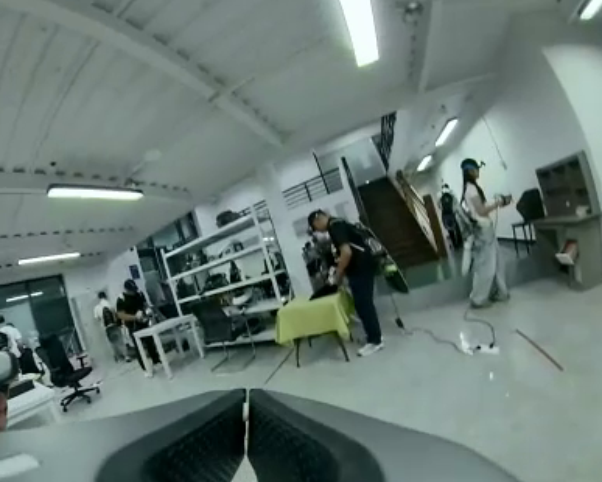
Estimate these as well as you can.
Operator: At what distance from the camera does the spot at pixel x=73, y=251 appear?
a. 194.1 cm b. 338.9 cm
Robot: a
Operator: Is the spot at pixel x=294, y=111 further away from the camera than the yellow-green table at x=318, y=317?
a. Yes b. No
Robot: a
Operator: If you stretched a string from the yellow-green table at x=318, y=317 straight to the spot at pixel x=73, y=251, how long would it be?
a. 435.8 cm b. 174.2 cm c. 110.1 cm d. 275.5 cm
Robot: d
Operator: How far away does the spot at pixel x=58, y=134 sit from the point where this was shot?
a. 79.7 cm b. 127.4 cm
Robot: a
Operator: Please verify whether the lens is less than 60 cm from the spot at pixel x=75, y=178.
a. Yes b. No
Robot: b
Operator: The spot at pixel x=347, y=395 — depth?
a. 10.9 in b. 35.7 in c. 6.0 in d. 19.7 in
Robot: b
